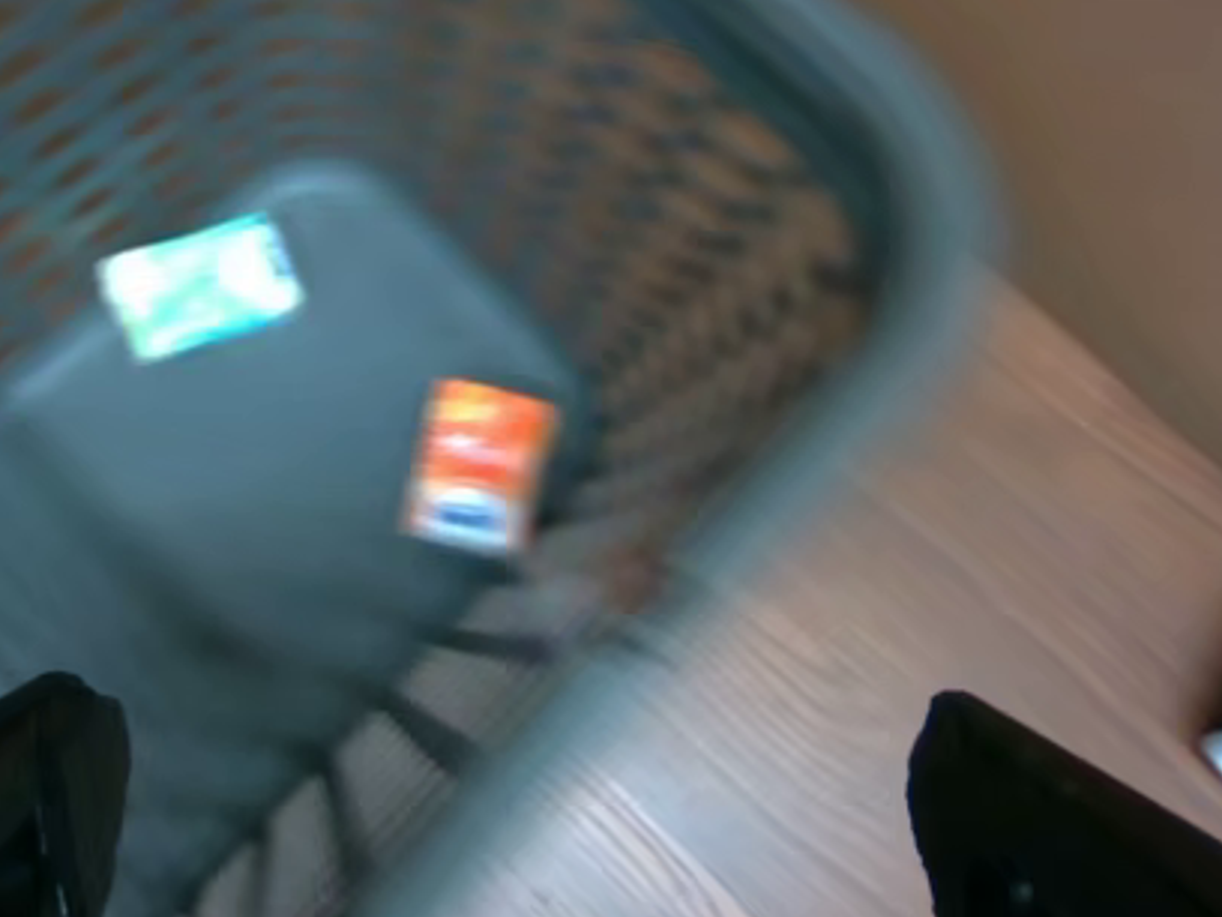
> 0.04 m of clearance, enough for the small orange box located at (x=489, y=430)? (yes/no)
No.
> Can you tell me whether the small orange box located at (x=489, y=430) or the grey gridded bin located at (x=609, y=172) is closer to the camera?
The grey gridded bin.
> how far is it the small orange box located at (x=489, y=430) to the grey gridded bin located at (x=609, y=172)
14.2 cm.
